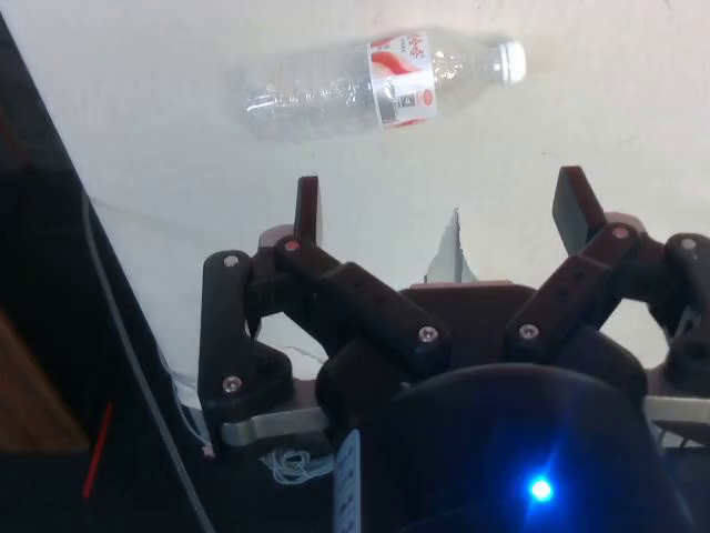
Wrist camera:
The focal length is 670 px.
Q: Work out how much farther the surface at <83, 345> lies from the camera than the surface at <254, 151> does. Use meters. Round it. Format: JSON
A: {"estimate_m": 0.64}
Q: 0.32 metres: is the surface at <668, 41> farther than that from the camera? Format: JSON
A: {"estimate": true}
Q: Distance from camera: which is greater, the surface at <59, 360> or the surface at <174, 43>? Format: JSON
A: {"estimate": "surface at <59, 360>"}
